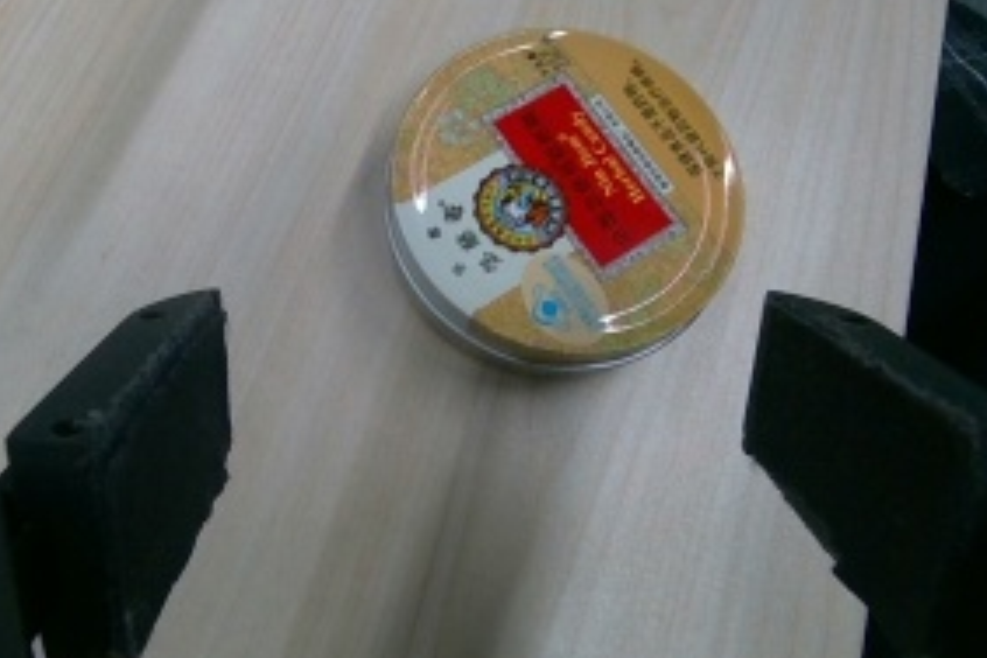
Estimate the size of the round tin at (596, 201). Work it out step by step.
Physical size ≈ 6.9 cm
Opposite edges: (390, 201), (740, 201)
Size in the image = 740 - 390 = 350 px
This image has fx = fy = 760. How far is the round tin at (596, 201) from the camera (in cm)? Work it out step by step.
Distance from the camera = focal length * physical size / size in the image = 760 * 6.9 / 350 = 15.0 cm
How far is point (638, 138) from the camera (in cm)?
15.2
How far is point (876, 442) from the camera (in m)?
0.08
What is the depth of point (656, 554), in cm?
15.1
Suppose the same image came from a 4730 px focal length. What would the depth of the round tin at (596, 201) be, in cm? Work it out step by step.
Distance from the camera = focal length * physical size / size in the image = 4730 * 6.9 / 350 = 93.2 cm
